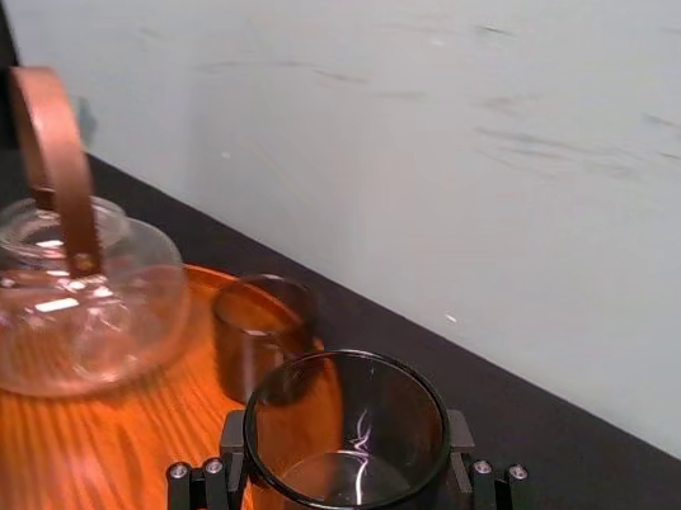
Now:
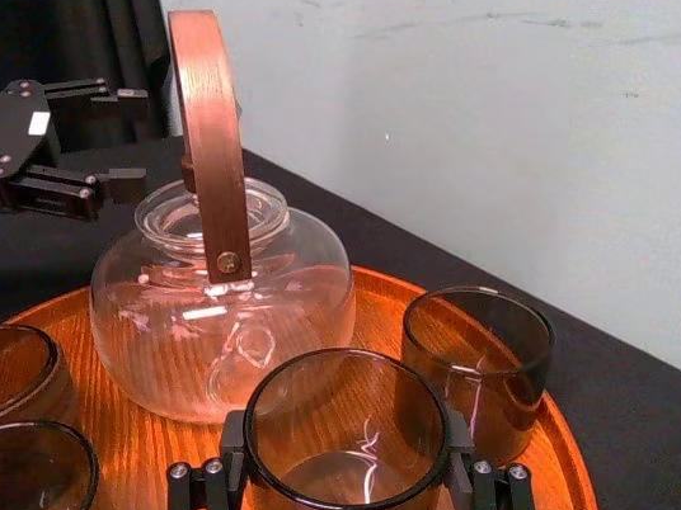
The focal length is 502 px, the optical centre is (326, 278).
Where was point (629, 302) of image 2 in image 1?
[402, 284]
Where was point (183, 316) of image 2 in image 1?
[41, 309]
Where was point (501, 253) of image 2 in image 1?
[317, 250]
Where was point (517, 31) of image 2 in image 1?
[314, 78]
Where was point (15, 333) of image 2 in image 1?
out of view
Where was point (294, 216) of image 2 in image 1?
[133, 225]
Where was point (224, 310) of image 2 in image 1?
[75, 302]
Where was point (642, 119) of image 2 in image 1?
[397, 151]
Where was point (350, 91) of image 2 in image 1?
[190, 113]
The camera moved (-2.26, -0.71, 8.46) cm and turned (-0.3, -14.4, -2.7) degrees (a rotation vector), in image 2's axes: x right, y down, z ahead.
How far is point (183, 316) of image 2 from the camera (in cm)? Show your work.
In image 1: (41, 309)
Lens distortion: small
With the camera's turn undone = (41, 309) rotated by (0.3, 14.4, 2.7) degrees = (189, 294)
Parallax in y = 294 - 316 = -22 px
Pixels from centre = 294 - 278 = 16 px
Depth = (focal length * move down - pixels from centre * move ahead) / parallax = (502 * (-0.71) - 16 * 8.46) / (-22) = (-356.42 - 135.36) / (-22) = -491.78 / (-22) = 22.4 cm
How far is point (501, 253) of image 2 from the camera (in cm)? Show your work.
In image 1: (317, 250)
Lens distortion: small
With the camera's turn undone = (317, 250) rotated by (0.3, 14.4, 2.7) degrees = (447, 249)
Parallax in x = 447 - 501 = -54 px
Pixels from centre = 447 - 326 = 121 px
Depth = (focal length * move right - pixels from centre * move ahead) / parallax = (502 * (-2.26) - 121 * 8.46) / (-54) = (-1134.52 - 1023.66) / (-54) = -2158.18 / (-54) = 40.0 cm
